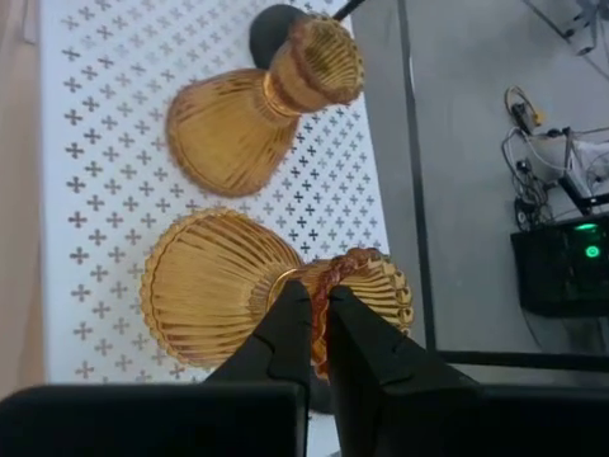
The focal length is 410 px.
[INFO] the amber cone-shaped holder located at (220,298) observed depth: 16.9cm
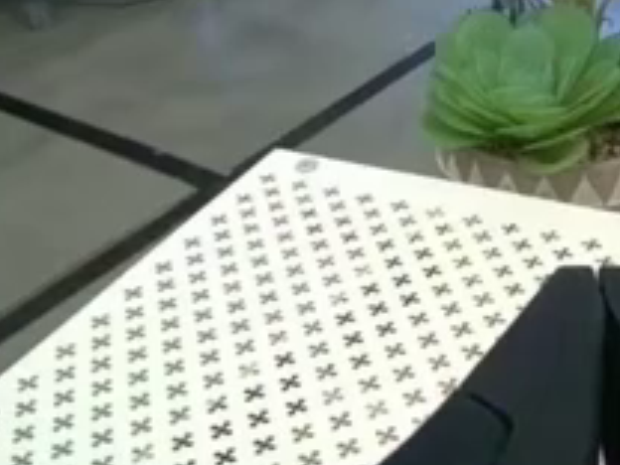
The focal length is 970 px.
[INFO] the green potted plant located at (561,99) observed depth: 40.9cm
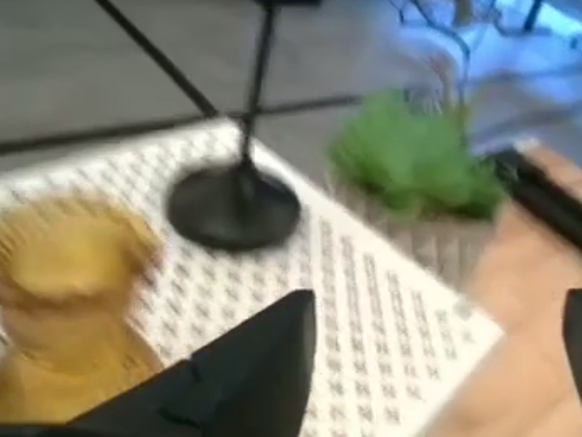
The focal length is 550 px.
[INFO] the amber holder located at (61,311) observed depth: 15.6cm
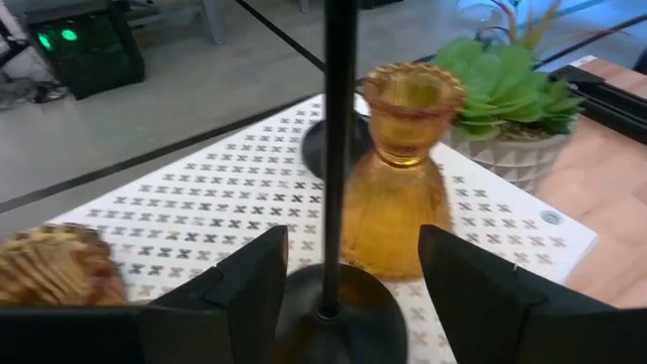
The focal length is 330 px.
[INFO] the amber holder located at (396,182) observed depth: 14.7cm
